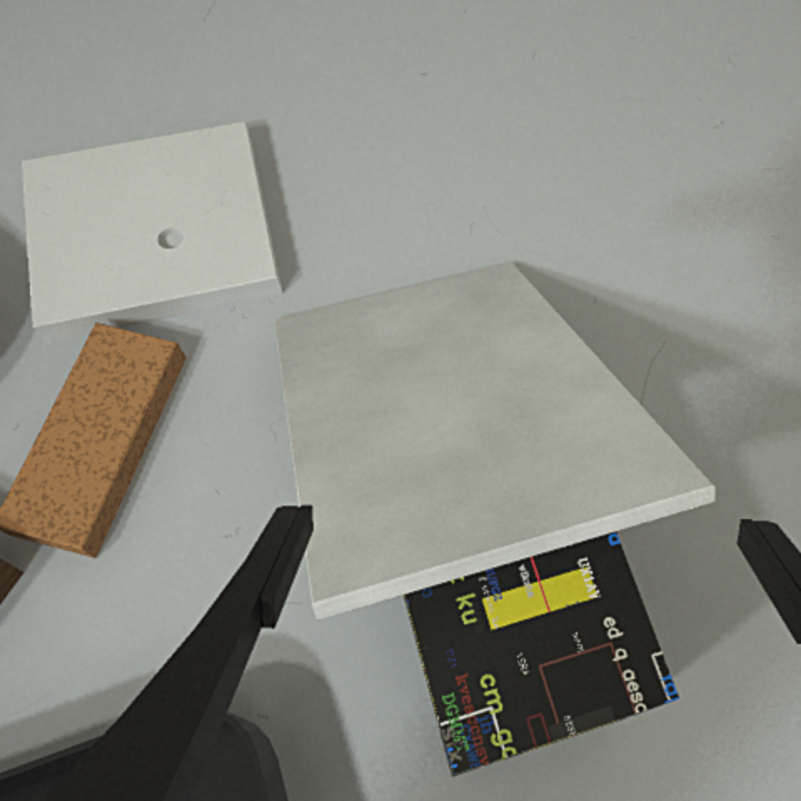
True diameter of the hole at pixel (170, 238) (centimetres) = 1.2
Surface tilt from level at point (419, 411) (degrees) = 37
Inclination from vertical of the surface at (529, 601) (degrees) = 90
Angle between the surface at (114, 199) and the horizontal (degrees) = 0
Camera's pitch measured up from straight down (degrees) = 25
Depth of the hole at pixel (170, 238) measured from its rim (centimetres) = 0.5
